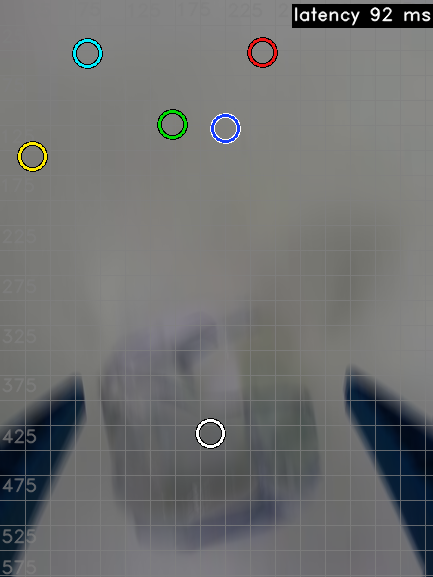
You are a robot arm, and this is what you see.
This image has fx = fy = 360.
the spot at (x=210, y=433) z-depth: 3.7 inches
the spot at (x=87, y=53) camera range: 6.4 inches
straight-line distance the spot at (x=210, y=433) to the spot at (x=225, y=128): 5.2 inches
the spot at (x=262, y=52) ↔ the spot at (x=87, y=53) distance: 3.2 inches
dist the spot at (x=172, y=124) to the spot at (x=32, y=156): 2.6 inches
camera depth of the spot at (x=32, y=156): 6.3 inches
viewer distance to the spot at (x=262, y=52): 6.4 inches
